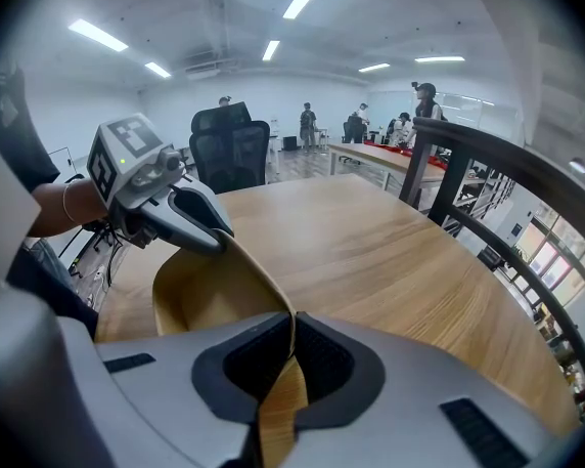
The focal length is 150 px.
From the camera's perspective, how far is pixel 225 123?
0.751 meters

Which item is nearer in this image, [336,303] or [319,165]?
[336,303]

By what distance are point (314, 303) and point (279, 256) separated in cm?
10.6

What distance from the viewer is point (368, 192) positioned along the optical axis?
475 mm

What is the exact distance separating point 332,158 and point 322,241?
1.451 m

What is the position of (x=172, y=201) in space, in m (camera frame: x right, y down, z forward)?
(-0.142, -0.039, 0.155)

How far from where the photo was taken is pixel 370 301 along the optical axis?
19.5 cm

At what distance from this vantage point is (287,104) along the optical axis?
4.153 metres

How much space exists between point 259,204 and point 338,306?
0.339 meters

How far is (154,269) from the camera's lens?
0.253m

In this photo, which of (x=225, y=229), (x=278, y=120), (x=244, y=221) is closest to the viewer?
(x=225, y=229)

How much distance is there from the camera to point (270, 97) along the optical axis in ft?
12.978

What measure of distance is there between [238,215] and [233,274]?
0.834 ft

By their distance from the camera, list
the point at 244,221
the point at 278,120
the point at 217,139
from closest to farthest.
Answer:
the point at 244,221 → the point at 217,139 → the point at 278,120

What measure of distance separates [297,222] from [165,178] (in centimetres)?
26.2

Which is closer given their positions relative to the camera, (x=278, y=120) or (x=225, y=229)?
(x=225, y=229)

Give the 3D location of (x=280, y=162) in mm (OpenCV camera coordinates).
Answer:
(-313, -1894, 3884)

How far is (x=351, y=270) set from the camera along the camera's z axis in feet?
0.785

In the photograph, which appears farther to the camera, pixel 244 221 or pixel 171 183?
pixel 244 221

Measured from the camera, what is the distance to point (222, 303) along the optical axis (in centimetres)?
16.0

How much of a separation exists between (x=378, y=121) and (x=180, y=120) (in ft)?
21.481

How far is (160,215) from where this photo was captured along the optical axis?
13.5 cm

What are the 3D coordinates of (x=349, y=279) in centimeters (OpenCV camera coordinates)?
(8.9, 7.0, 22.8)
